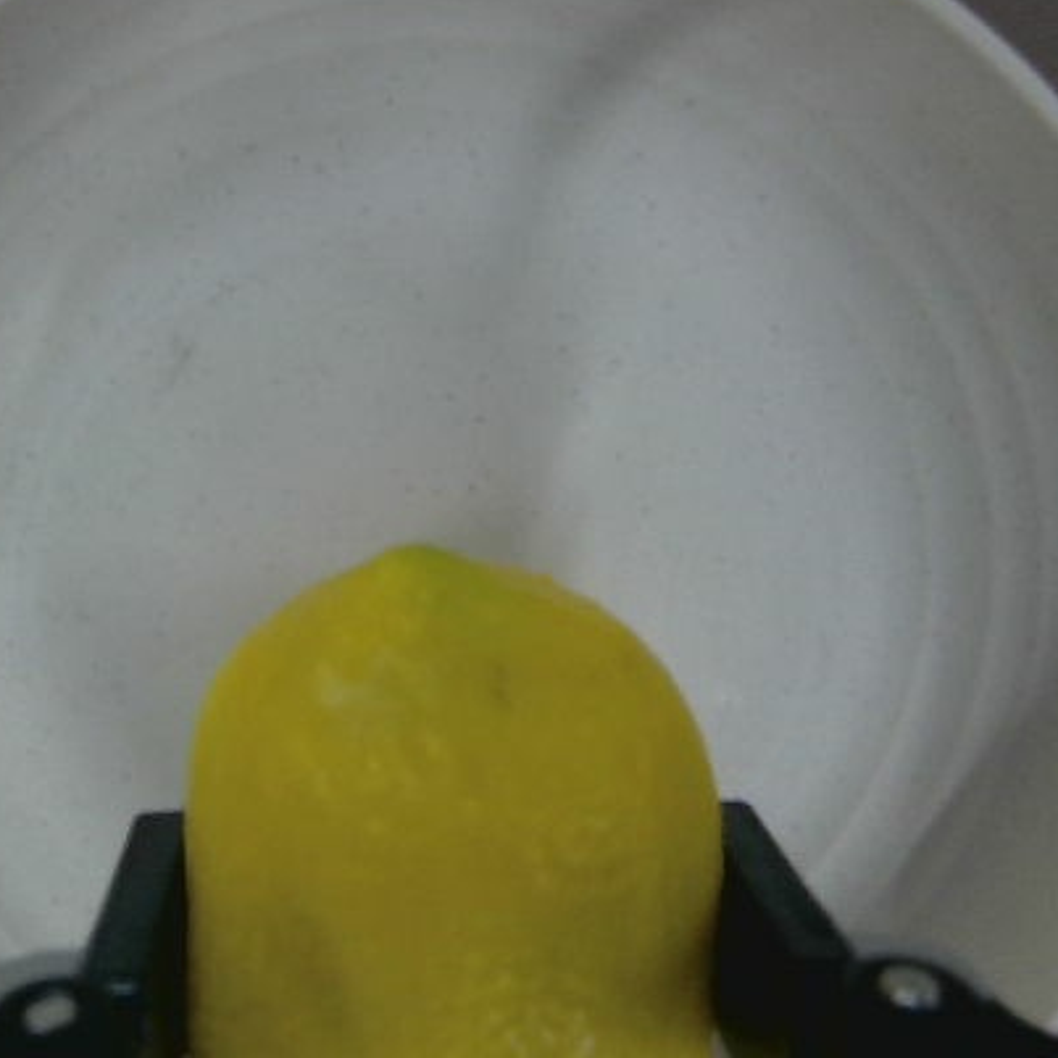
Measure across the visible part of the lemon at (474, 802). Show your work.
Real span ≈ 5.6 cm
Edge pixels: (190, 802), (717, 802)
Apparent span = 717 − 190 = 527 px
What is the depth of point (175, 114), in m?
0.158
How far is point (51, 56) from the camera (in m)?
0.145
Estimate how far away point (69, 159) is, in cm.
15.7
